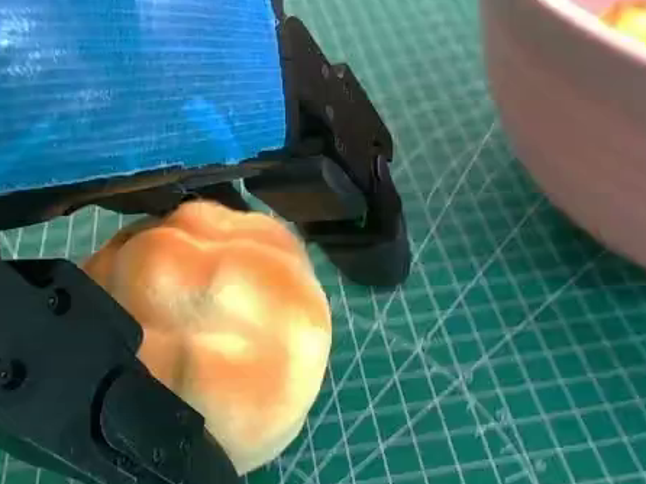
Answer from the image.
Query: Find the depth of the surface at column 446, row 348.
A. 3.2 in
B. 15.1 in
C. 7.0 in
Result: C
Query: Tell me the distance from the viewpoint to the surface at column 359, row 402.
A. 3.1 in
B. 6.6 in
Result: B
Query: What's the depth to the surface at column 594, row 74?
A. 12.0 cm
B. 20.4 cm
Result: A
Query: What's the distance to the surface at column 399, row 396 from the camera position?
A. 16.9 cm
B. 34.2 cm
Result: A
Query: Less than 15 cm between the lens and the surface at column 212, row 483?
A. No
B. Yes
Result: B
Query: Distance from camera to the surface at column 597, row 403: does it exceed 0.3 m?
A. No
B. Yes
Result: A
